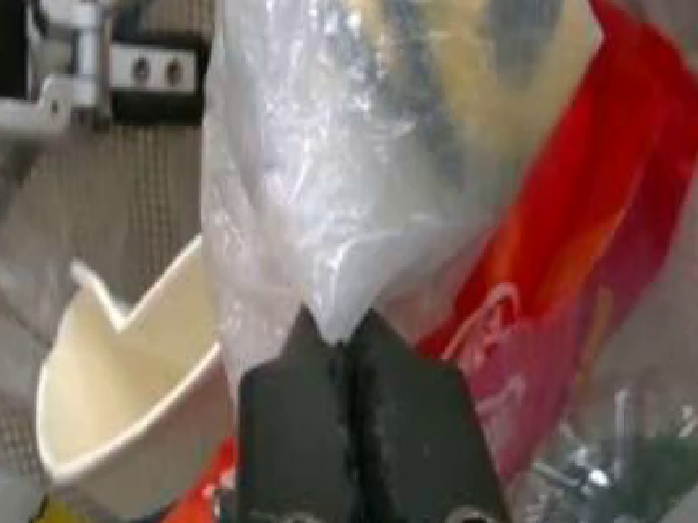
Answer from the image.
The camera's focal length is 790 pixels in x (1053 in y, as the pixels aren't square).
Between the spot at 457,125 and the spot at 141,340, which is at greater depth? spot at 141,340
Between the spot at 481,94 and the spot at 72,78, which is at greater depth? spot at 72,78
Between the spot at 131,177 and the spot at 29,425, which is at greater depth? spot at 131,177
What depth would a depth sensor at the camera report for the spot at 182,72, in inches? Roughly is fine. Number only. 9
